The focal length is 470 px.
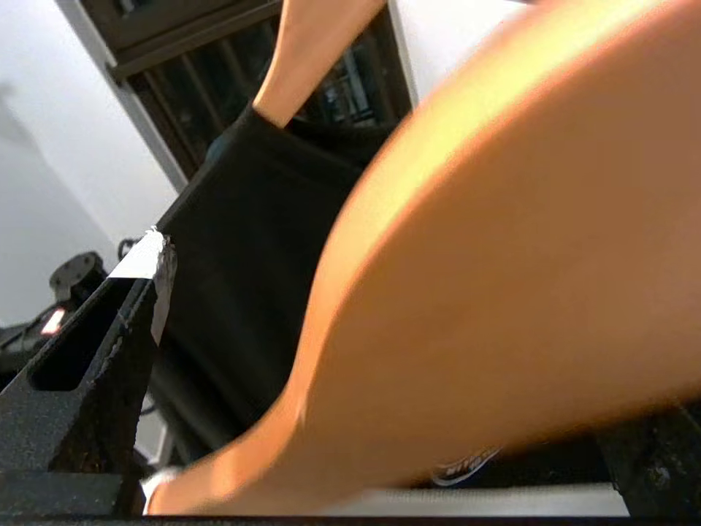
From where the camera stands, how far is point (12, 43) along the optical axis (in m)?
1.188

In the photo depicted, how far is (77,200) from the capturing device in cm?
146.5

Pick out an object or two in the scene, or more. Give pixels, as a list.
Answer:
- hanger [542,256]

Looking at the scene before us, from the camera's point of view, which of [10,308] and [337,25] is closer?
[337,25]

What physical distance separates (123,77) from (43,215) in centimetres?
46.0

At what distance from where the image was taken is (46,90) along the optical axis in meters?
1.266

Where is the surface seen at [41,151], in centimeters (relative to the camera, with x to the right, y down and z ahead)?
(-93.2, -33.7, 136.5)

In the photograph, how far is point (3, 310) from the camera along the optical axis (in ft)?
3.625

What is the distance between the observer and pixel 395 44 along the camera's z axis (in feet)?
4.801

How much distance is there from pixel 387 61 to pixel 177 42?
64.4 cm

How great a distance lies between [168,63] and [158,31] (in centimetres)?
8.7

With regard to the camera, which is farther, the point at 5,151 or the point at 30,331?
the point at 5,151

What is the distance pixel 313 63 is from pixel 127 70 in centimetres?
131.0

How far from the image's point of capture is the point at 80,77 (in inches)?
49.64

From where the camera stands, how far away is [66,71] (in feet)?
4.087

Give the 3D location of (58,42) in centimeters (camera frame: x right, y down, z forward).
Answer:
(-77.7, -58.6, 120.1)

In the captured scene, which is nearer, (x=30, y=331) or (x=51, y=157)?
(x=30, y=331)

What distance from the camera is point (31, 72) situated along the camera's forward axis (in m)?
1.235
